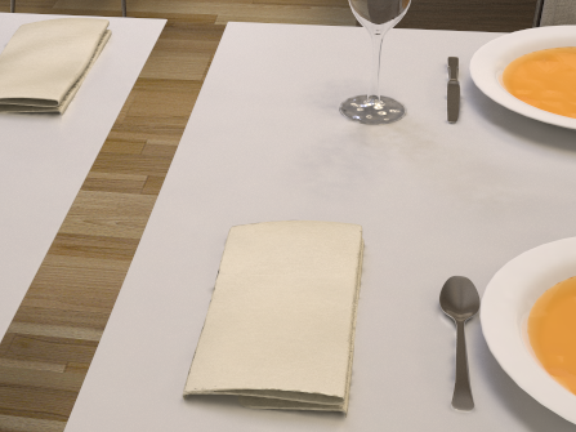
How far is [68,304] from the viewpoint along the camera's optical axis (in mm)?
2378

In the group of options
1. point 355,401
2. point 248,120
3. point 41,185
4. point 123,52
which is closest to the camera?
point 355,401

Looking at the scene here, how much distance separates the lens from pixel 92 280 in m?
2.46

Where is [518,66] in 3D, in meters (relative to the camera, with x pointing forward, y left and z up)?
(1.55, -0.30, 0.20)

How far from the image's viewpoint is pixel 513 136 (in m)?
1.42

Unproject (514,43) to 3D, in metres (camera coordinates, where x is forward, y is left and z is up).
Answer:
(1.59, -0.30, 0.23)

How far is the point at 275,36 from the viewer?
5.51ft

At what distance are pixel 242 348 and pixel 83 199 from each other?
5.84 feet

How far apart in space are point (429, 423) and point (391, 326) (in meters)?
0.13

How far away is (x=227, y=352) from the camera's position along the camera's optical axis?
1.03 meters

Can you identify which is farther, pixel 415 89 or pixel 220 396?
pixel 415 89

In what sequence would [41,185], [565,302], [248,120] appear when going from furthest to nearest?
[248,120], [41,185], [565,302]

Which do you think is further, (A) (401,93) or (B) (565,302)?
(A) (401,93)

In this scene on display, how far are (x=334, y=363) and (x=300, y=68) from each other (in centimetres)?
66

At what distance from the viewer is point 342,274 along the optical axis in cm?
113

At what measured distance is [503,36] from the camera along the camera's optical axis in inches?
63.0

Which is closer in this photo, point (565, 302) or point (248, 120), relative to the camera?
point (565, 302)

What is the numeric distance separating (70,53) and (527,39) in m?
0.63

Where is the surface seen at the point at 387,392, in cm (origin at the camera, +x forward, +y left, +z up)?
(101, -9, -15)

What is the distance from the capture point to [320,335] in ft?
3.44

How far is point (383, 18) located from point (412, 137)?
0.15 metres

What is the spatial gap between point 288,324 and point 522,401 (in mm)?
216

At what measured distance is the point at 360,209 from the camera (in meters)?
1.27
